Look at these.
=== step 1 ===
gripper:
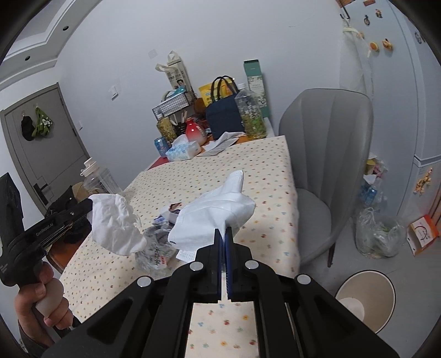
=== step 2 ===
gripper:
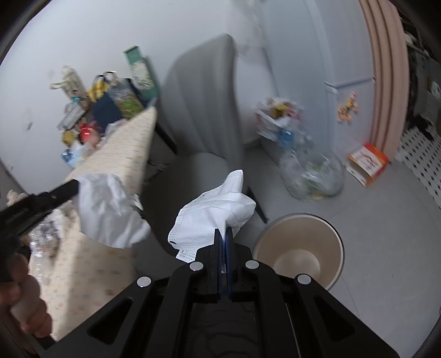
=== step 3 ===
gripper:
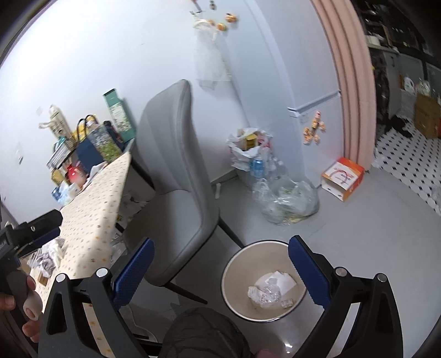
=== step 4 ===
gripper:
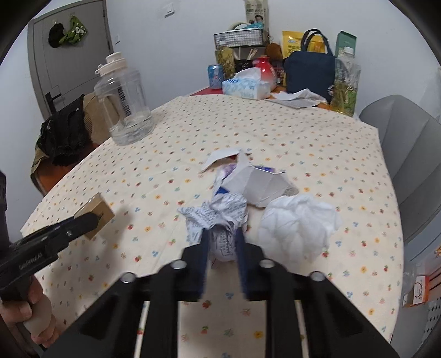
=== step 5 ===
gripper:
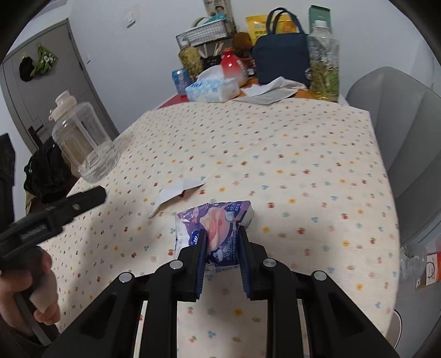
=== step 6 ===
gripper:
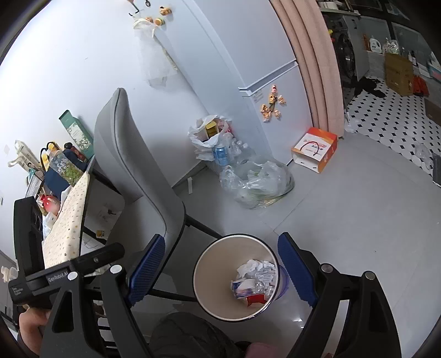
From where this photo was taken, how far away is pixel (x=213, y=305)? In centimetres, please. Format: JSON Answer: {"value_cm": 40.2}
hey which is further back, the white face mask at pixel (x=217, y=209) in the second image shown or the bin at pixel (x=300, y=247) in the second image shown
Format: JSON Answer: {"value": "bin"}
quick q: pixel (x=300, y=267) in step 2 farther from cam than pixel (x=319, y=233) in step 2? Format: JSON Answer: {"value": true}
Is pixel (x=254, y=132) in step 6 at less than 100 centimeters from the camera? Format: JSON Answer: {"value": true}
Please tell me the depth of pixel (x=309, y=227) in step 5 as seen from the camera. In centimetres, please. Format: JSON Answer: {"value_cm": 15.6}
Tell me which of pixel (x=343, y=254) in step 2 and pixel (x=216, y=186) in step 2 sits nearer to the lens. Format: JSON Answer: {"value": "pixel (x=343, y=254) in step 2"}
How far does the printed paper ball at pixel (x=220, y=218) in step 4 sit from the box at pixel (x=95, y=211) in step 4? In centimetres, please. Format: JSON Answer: {"value_cm": 13.2}
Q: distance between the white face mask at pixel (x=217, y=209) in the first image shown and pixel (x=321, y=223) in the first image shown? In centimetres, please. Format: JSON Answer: {"value_cm": 59.2}
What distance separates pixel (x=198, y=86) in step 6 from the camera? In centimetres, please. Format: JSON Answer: {"value_cm": 90.1}
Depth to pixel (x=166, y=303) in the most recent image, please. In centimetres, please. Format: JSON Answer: {"value_cm": 82.3}
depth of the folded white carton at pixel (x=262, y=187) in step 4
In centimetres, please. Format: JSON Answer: {"value_cm": 15.4}
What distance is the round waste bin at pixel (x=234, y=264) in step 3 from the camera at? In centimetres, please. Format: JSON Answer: {"value_cm": 47.2}
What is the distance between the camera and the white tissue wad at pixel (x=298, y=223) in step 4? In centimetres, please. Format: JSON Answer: {"value_cm": 12.9}
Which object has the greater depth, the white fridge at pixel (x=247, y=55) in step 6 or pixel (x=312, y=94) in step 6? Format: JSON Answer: {"value": "pixel (x=312, y=94) in step 6"}
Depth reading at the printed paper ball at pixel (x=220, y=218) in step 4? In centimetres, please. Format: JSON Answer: {"value_cm": 12.9}
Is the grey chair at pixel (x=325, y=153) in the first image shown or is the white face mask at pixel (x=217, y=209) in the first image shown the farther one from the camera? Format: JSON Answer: {"value": "grey chair"}
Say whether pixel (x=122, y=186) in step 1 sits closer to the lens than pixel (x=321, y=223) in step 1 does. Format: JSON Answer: {"value": false}
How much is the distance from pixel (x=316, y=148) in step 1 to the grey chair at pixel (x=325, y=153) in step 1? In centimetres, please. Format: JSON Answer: {"value_cm": 5.0}
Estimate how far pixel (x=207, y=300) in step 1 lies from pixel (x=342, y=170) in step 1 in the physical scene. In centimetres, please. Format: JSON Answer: {"value_cm": 58.5}
